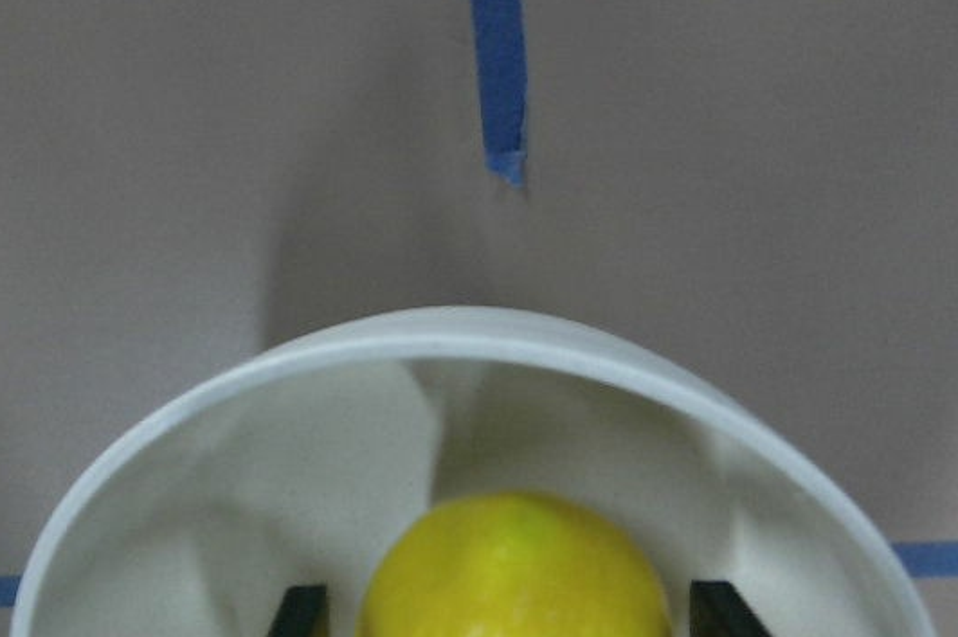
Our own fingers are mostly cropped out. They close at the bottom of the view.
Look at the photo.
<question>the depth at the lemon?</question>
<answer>150 mm</answer>
